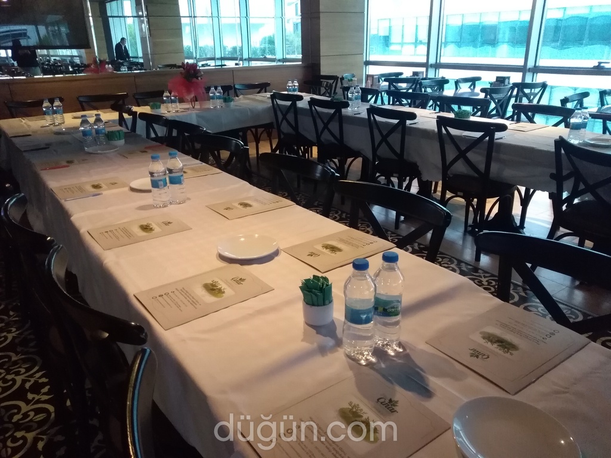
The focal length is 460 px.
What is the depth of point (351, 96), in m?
4.50
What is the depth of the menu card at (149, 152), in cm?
281.2
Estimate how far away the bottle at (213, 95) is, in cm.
477.1
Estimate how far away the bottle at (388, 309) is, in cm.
94.4
